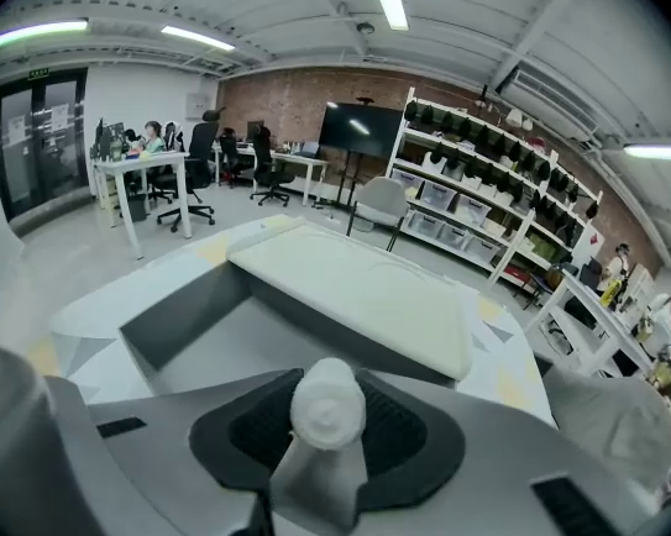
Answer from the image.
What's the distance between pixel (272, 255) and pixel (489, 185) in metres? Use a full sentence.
A string stretched from pixel (272, 255) to pixel (489, 185) would measure 2.95 metres.
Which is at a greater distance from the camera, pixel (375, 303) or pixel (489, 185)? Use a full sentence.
In this photo, of pixel (375, 303) and pixel (489, 185), the more distant one is pixel (489, 185).
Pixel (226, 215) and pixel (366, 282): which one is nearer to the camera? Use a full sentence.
Measured from the camera, the closer of pixel (226, 215) and pixel (366, 282) is pixel (366, 282).
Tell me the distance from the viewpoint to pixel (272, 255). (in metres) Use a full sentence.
The camera is separated from pixel (272, 255) by 0.19 metres.
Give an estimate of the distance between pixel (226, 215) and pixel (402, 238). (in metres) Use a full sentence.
The distance from pixel (226, 215) to pixel (402, 238) is 2.45 metres.
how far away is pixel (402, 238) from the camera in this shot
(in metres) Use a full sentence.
The camera sees pixel (402, 238) at a depth of 2.69 metres.
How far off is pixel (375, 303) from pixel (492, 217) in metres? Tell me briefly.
Straight-line distance, pixel (492, 217) to pixel (375, 303): 3.50 metres.
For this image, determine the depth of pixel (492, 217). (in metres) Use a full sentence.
The camera depth at pixel (492, 217) is 2.48 metres.
